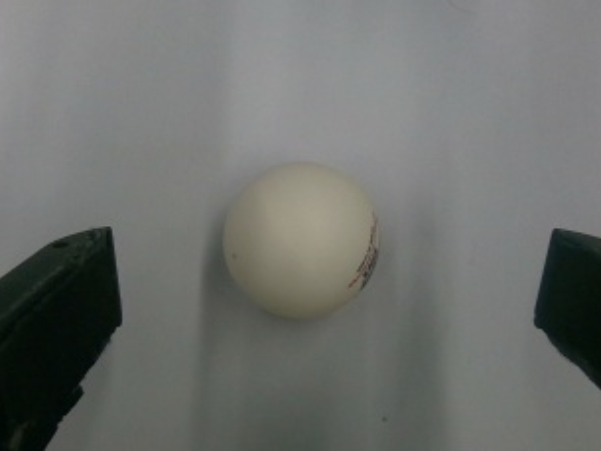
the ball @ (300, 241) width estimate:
3.8 centimetres
